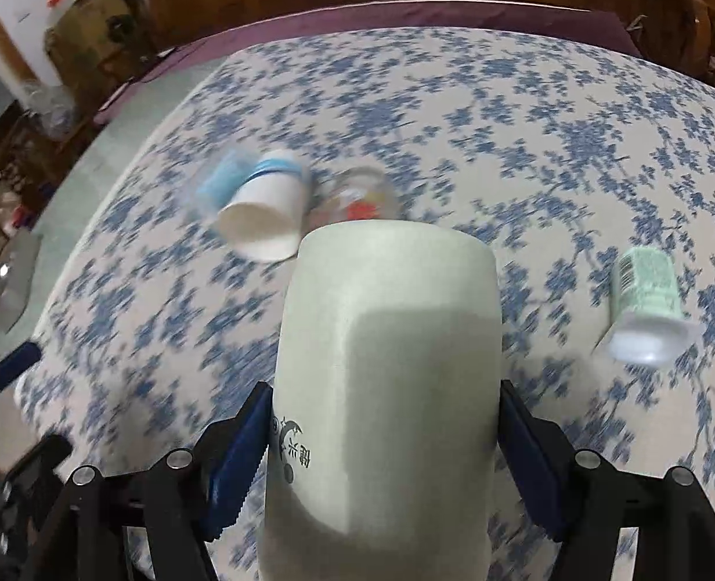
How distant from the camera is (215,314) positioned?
0.29 metres

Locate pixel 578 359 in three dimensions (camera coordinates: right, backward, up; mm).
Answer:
(146, -201, -46)

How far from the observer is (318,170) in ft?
1.14

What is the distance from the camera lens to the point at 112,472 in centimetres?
24.8

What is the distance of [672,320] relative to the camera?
0.14 m

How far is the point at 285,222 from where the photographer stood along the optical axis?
0.27m

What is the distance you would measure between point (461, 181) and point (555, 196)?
0.08m

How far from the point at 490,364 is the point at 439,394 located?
2.1cm

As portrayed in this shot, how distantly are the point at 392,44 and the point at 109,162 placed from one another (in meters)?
0.58

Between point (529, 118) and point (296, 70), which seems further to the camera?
point (296, 70)

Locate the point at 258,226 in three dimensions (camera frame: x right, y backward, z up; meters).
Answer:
(-0.080, -0.279, 0.052)

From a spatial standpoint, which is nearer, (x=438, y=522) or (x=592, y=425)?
(x=438, y=522)

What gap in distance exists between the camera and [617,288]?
186 millimetres

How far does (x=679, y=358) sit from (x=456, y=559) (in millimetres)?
225

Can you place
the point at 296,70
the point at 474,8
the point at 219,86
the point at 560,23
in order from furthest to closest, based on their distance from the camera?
the point at 474,8 > the point at 560,23 > the point at 219,86 > the point at 296,70

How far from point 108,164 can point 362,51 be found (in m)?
0.53

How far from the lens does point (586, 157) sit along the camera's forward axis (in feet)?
0.91

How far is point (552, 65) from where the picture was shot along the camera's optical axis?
359 mm

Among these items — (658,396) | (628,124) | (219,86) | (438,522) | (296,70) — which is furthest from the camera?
(219,86)

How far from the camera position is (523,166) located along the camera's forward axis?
0.29m

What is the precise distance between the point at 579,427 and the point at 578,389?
0.03 meters

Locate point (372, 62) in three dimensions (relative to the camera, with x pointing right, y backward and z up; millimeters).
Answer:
(17, -443, 329)

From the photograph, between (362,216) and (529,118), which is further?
(529,118)
